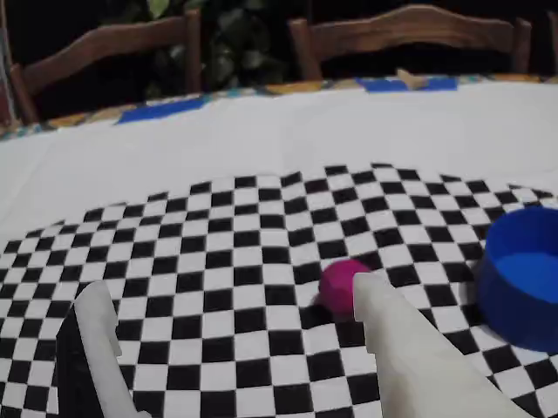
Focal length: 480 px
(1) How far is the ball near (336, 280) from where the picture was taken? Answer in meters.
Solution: It's about 0.267 m away.
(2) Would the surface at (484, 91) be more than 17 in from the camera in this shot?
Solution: Yep
